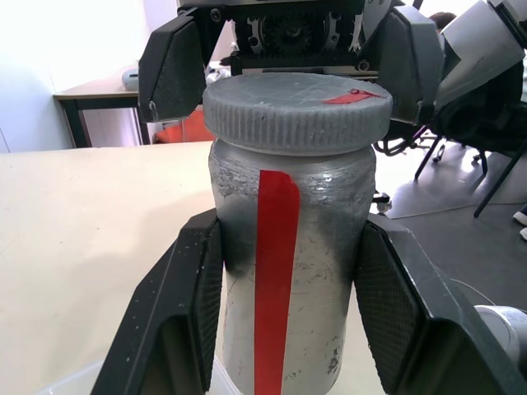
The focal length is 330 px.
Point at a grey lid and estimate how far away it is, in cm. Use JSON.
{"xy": [275, 113], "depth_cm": 6.5}
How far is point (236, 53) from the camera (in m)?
0.163
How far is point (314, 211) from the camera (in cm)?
7.3
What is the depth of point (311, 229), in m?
0.075
